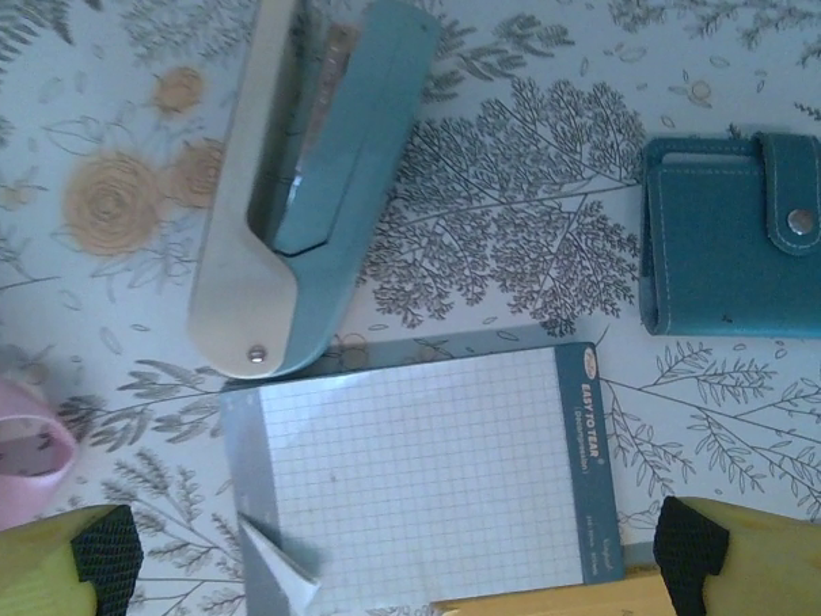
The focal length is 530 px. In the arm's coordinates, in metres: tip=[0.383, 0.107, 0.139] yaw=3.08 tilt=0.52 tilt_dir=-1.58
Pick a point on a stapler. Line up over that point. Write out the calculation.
Stapler: pixel (312, 177)
Where the gripper would land: (404, 440)
Offset right in the image ~ -0.030 m
Offset up in the image ~ 0.095 m
Image right, in the arm's axes = (cos(yaw), sin(yaw)) = (cos(3.08), sin(3.08)) = (-0.998, 0.062)
Image up, in the arm's axes = (-sin(yaw), cos(yaw)) = (-0.062, -0.998)
Move = offset right * image right + offset up * image up = -0.030 * (-0.998, 0.062) + 0.095 * (-0.062, -0.998) = (0.024, -0.097) m
Target = tip + move = (0.383, 0.107) + (0.024, -0.097) = (0.407, 0.010) m
Distance to move = sqrt(0.024**2 + (-0.097)**2) = 0.100 m
Lined up already (within 0.02 m)? 0.100 >= 0.02, so no
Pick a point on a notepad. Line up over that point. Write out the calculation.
Notepad: pixel (428, 468)
Where the gripper would land: (404, 440)
Offset right in the image ~ 0.009 m
Offset up in the image ~ -0.011 m
Image right, in the arm's axes = (cos(yaw), sin(yaw)) = (cos(3.08), sin(3.08)) = (-0.998, 0.062)
Image up, in the arm's axes = (-sin(yaw), cos(yaw)) = (-0.062, -0.998)
Move = offset right * image right + offset up * image up = 0.009 * (-0.998, 0.062) + (-0.011) * (-0.062, -0.998) = (-0.008, 0.012) m
Target = tip + move = (0.383, 0.107) + (-0.008, 0.012) = (0.375, 0.119) m
Distance to move = sqrt((-0.008)**2 + 0.012**2) = 0.014 m
Lined up already (within 0.02 m)? 0.014 < 0.02, so yes
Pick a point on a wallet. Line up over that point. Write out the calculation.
Wallet: pixel (733, 231)
Where the gripper would land: (404, 440)
Offset right in the image ~ 0.129 m
Offset up in the image ~ 0.077 m
Image right, in the arm's axes = (cos(yaw), sin(yaw)) = (cos(3.08), sin(3.08)) = (-0.998, 0.062)
Image up, in the arm's axes = (-sin(yaw), cos(yaw)) = (-0.062, -0.998)
Move = offset right * image right + offset up * image up = 0.129 * (-0.998, 0.062) + 0.077 * (-0.062, -0.998) = (-0.134, -0.069) m
Target = tip + move = (0.383, 0.107) + (-0.134, -0.069) = (0.249, 0.038) m
Distance to move = sqrt((-0.134)**2 + (-0.069)**2) = 0.151 m
Lined up already (within 0.02 m)? 0.151 >= 0.02, so no
